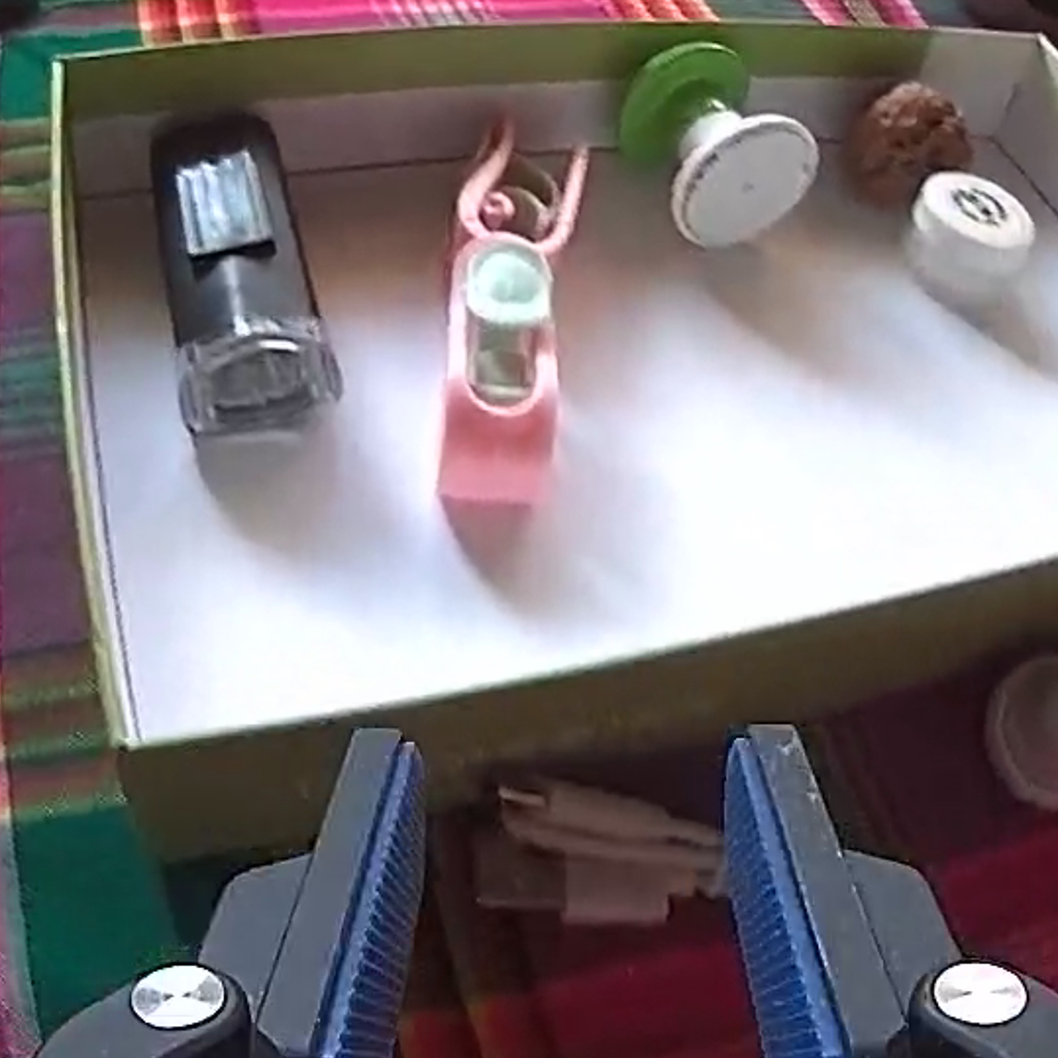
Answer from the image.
Horizontal position check: is the green-topped spool right or left of the white cap at (970, 238) in the image?

left

In the photo, is the black cylinder right or left of the walnut?

left

The green-topped spool doesn't move. Which way, right or left, does the pink clip need to travel in the image to reach it?

right

Would the black cylinder be too wide for fingers opened to 1 cm? True or false?

true

Compared to the pink clip, which way vertically is the walnut in the image, down or up?

up

